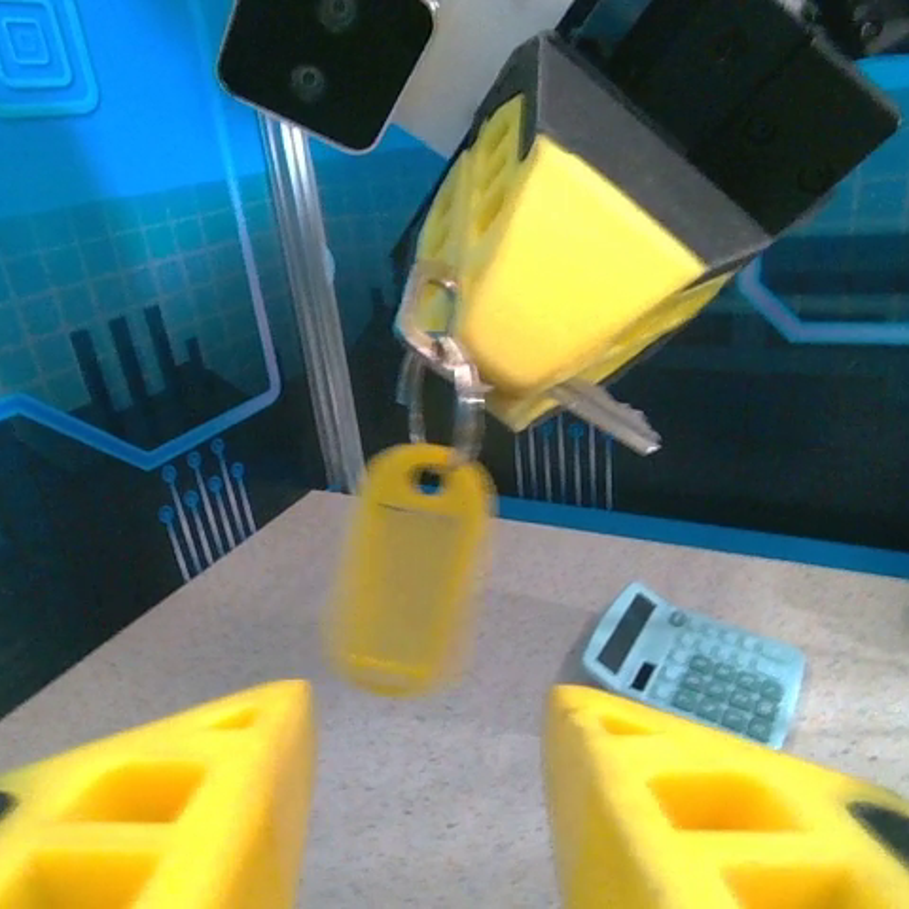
Suppose this photo were printed on window glass so it reads correctly from indoors. Seen from outdoors, is the yellow tag @ (408, 570) to the right or left of the key @ (608, 417)?
Options: left | right
right
For the quickest grab of the key @ (608, 417), should the gripper parked at the right or left edge of the picture be used?
Options: left | right
right
